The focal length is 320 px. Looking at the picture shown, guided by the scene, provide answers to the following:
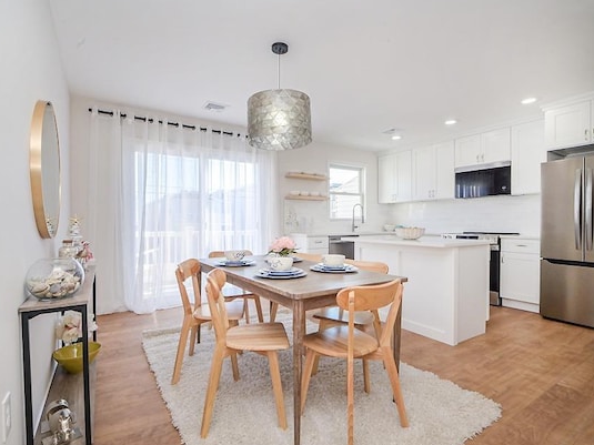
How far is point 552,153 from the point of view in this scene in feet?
12.8

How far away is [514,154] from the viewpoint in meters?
4.45

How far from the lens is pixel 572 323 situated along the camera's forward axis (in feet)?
11.6

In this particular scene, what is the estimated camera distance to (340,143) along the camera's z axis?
575 cm

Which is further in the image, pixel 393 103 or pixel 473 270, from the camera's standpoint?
pixel 393 103

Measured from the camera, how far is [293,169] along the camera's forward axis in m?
5.31

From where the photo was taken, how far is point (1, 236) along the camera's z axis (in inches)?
45.0

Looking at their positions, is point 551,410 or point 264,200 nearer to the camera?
point 551,410

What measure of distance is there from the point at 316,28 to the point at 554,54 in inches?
80.4

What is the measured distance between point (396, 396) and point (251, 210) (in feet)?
11.3

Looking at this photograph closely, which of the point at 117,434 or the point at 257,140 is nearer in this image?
the point at 117,434

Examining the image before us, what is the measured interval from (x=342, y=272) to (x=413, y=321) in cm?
155

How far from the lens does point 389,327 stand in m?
1.67

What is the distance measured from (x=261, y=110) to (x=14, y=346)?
1.86 metres

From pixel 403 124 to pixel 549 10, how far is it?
8.08 ft

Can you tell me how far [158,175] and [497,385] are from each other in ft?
12.9

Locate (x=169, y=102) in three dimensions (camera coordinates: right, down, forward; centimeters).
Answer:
(-150, -140, 379)

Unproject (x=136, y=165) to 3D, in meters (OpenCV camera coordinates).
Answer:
(-1.95, -0.68, 3.90)

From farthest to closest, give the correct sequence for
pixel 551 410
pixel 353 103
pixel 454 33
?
1. pixel 353 103
2. pixel 454 33
3. pixel 551 410

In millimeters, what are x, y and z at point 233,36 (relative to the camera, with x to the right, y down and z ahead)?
(-478, -1399, 2452)

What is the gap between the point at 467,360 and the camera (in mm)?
2580

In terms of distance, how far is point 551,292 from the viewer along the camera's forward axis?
3708mm

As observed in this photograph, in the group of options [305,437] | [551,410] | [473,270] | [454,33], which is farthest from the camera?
[473,270]
